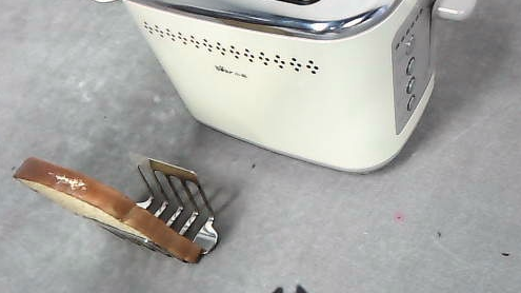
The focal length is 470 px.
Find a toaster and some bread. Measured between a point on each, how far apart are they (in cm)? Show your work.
Toaster: pixel (300, 55), depth ≈ 32.8 cm
Bread: pixel (81, 193), depth ≈ 32.1 cm
Offset in the image plane ≈ 17.6 cm
Depth offset = 32.8 - 32.1 = 0.7 cm
Total distance = √(offset in the image plane² + depth offset²) = √(17.6² + 0.7²) = 17.6 cm
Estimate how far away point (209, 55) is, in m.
0.38
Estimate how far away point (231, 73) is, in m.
0.39
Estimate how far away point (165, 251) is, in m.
0.41
